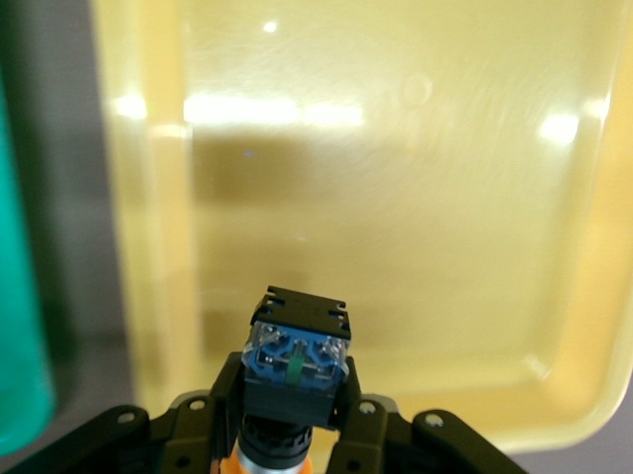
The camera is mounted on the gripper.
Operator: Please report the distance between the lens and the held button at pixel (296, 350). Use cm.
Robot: 12.7 centimeters
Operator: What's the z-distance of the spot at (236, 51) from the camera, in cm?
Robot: 16.9 centimeters
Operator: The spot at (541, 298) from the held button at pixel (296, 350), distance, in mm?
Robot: 174 millimeters
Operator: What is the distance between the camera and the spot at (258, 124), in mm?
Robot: 178 millimeters
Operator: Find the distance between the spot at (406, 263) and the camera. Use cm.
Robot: 20.8 centimeters
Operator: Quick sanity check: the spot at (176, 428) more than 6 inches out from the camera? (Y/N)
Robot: N
